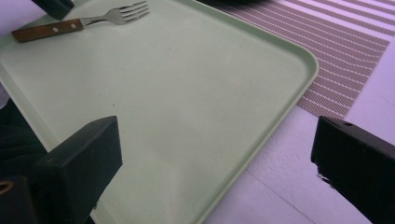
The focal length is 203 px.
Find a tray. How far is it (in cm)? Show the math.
Position in the image: (186, 115)
Opposite edges: (22, 111), (288, 111)
Apparent span = 288 - 22 = 266 px
Physical span ≈ 28.1 cm
Distance from the camera = focal length · physical span / apparent span = 203 · 28.1 / 266 = 21.4 cm
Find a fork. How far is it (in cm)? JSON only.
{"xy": [79, 24], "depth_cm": 30.5}
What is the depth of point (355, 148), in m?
0.074
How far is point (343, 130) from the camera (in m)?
0.079
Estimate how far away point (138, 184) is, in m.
0.176
